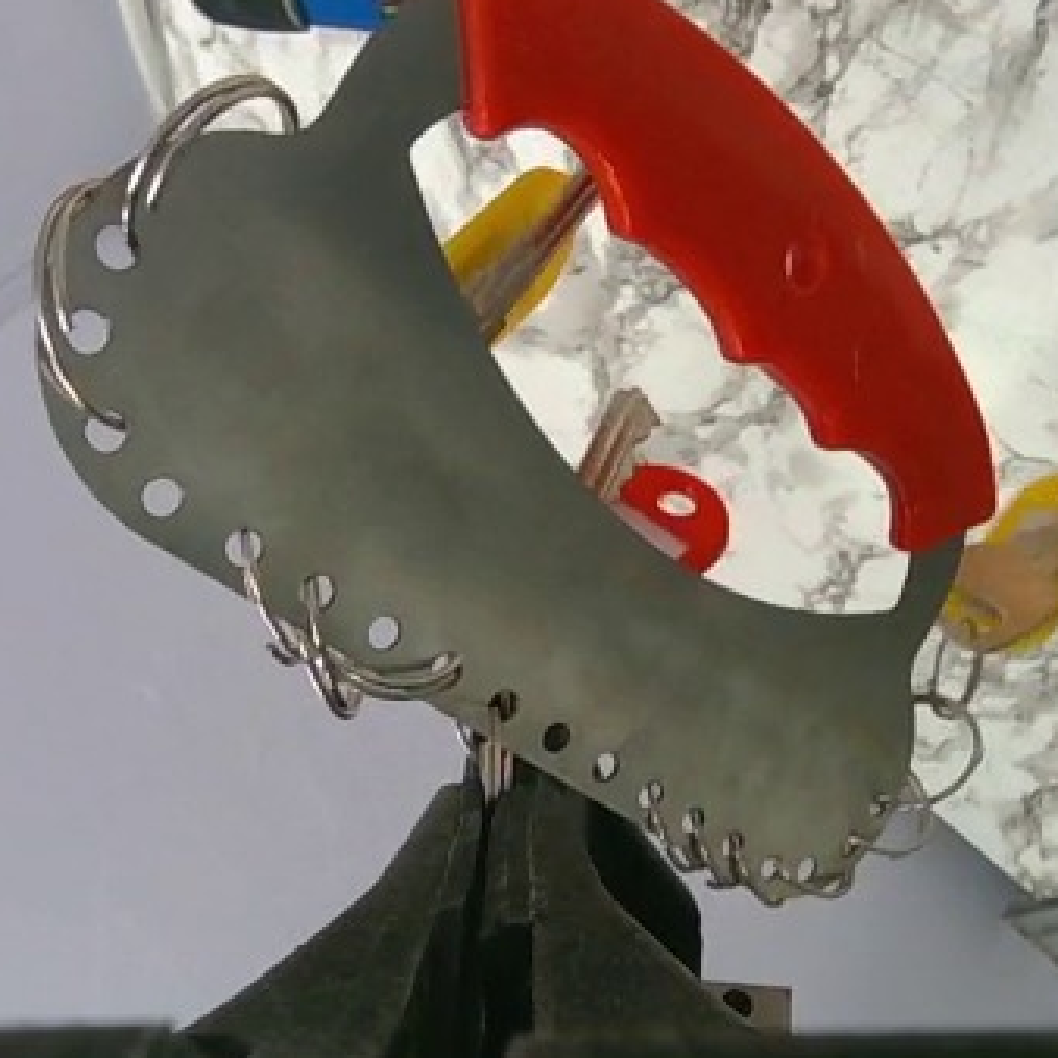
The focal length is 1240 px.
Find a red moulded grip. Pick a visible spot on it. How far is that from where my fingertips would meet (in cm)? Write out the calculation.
Where the fingertips would meet: pixel (496, 808), depth ≈ 14.9 cm
Red moulded grip: pixel (712, 173), depth ≈ 15.0 cm
Ahead = object depth − fingertip depth = 15.0 − 14.9 = 0.1 cm
Right of the fingertips ≈ 2.6 cm
Down from the fingertips ≈ -7.7 cm
Total distance = √(ahead² + right² + down²) = √(0.1² + 2.6² + (-7.7)²) = 8.1 cm
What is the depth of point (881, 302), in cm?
16.2
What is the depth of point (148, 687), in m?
0.749
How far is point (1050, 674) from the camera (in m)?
0.572
